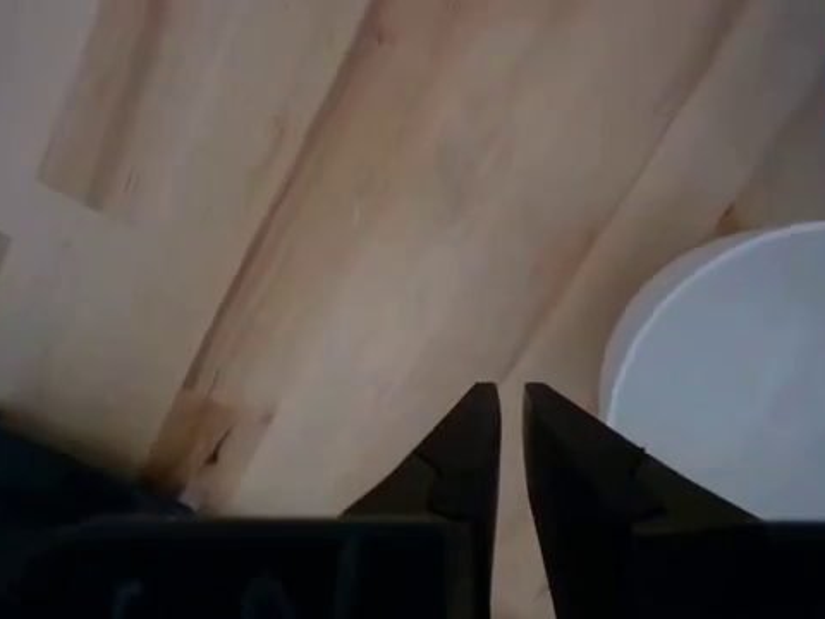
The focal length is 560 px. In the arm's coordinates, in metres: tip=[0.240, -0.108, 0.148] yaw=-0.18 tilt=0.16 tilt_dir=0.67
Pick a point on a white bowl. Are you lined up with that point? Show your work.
White bowl: at (796, 368)
Where the gripper would land: (450, 277)
Error right in the image ≈ 0.179 m
Error up in the image ≈ -0.050 m
Image right, in the arm's axes = (cos(yaw), sin(yaw)) = (cos(-0.18), sin(-0.18)) = (0.984, -0.179)
Image up, in the arm's axes = (-sin(yaw), cos(yaw)) = (0.179, 0.984)
Move = error right × image right + error up × image up = 0.179 × (0.984, -0.179) + (-0.050) × (0.179, 0.984) = (0.167, -0.081) m
Goal = tip + move = (0.240, -0.108) + (0.167, -0.081) = (0.407, -0.189) m
Length of the move = √(0.167² + (-0.081)²) = 0.186 m
Lined up (within 0.02 m)? 0.186 ≥ 0.02, so no
